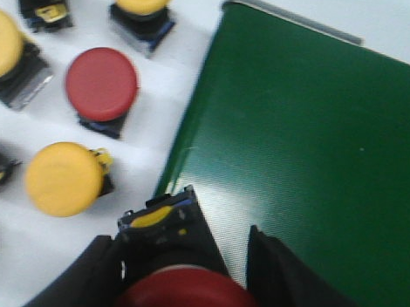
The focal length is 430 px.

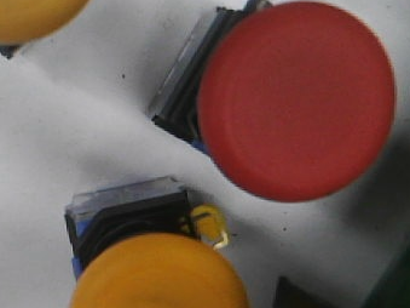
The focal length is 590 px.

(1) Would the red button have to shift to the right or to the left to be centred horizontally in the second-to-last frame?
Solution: Right
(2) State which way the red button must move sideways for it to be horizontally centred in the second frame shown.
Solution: Left
